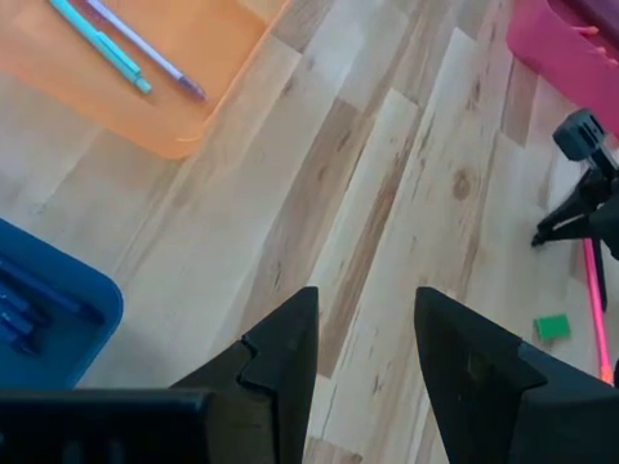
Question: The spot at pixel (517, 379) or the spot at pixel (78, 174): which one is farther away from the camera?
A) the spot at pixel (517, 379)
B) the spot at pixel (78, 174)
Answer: B) the spot at pixel (78, 174)

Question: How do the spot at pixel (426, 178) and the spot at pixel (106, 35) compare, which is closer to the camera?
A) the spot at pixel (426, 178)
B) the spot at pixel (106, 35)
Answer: B) the spot at pixel (106, 35)

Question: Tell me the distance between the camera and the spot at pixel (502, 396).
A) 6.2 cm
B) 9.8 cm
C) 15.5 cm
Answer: A) 6.2 cm

